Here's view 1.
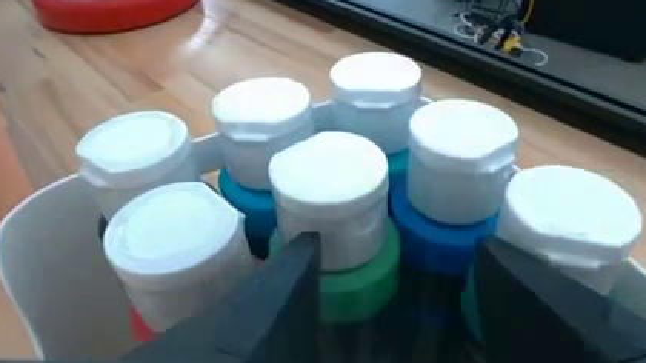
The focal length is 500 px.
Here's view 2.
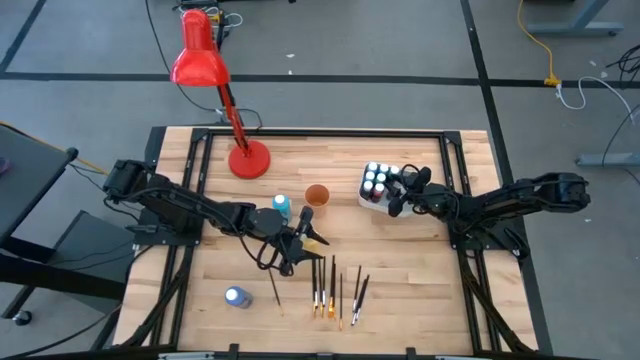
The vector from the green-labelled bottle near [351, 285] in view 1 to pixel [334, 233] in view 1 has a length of 1.4 cm.
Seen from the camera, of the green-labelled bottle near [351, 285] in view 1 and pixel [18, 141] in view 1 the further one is pixel [18, 141] in view 1.
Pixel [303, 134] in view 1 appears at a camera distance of 12.7 cm.
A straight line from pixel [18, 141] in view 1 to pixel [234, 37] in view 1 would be 18.2 cm long.
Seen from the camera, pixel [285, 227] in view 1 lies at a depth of 10.7 cm.
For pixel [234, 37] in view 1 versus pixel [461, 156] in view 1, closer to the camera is pixel [461, 156] in view 1.
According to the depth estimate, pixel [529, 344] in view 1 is 7.6 cm from the camera.
